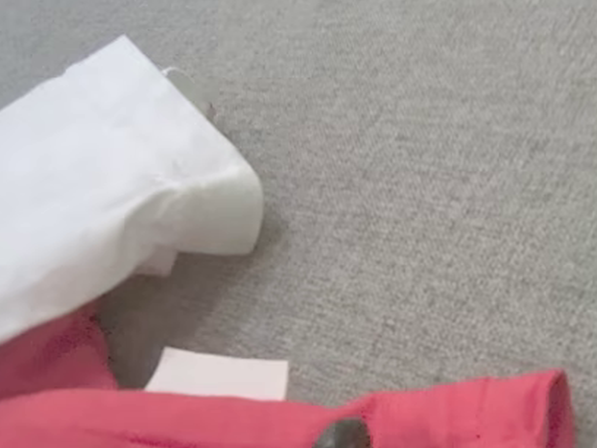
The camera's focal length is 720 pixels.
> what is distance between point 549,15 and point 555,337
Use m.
0.088 m
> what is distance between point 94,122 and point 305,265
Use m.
0.054 m
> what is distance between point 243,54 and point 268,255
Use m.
0.091 m
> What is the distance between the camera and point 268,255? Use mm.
That's 164 mm.
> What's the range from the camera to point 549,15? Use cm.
Somewhere near 16.7 cm.
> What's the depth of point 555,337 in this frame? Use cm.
The depth is 11.0 cm.
